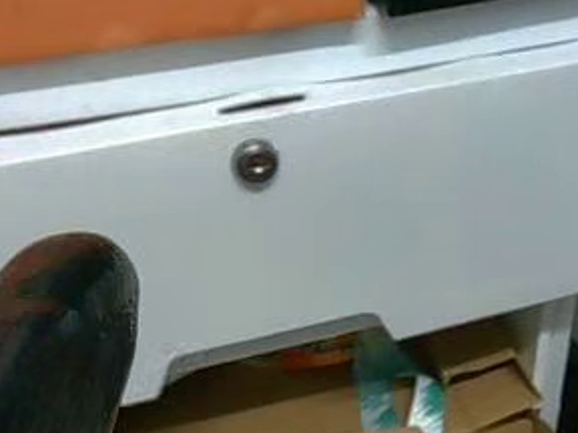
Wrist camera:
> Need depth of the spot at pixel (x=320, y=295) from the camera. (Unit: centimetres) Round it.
41
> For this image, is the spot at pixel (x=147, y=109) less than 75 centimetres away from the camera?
yep
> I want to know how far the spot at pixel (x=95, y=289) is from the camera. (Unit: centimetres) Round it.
9
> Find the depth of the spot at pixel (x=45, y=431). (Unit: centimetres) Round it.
7
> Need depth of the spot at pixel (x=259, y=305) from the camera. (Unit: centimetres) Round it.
40
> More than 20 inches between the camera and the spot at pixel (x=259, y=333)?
nope
